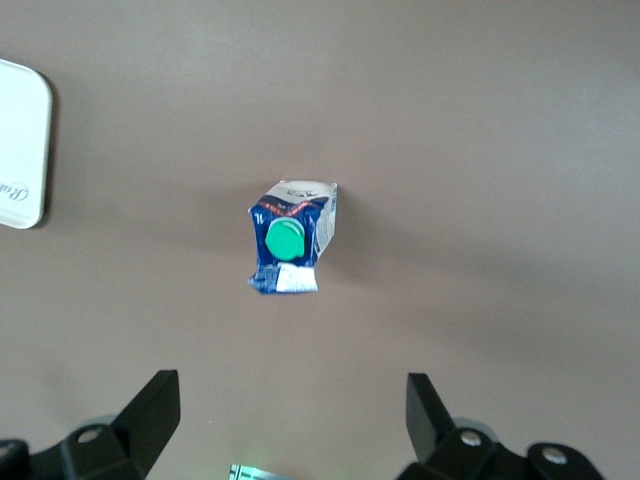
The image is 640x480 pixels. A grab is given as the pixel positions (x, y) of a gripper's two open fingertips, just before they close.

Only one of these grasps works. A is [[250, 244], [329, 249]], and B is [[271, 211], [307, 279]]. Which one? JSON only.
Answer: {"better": "A", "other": "too_narrow"}

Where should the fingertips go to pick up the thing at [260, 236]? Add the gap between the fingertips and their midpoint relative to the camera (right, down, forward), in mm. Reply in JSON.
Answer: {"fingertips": [[251, 244], [329, 248]], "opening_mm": 71, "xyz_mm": [-30, 4, 351]}

